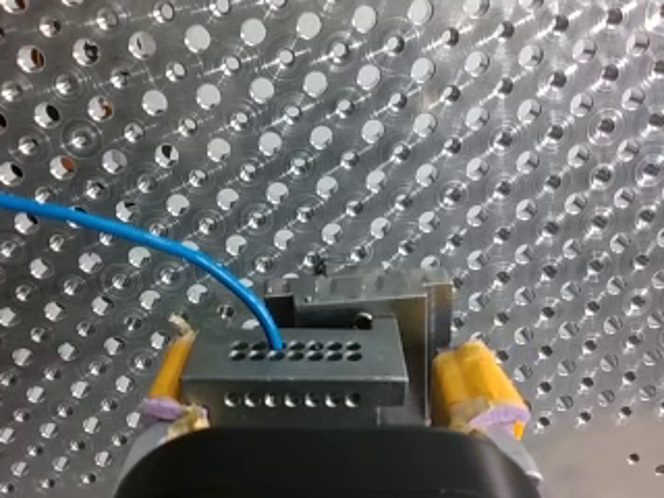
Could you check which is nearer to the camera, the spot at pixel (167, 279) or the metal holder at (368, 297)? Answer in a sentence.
The metal holder at (368, 297) sits closer.

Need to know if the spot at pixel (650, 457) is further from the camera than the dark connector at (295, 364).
Yep.

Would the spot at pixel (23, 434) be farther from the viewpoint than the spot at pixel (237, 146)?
Yep.

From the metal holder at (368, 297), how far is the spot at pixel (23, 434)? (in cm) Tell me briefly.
Approximately 23.2 centimetres.

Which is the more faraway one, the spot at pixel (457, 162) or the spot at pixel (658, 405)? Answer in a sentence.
It would be the spot at pixel (658, 405).

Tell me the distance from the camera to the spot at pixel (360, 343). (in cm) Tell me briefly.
12.1 centimetres or so.

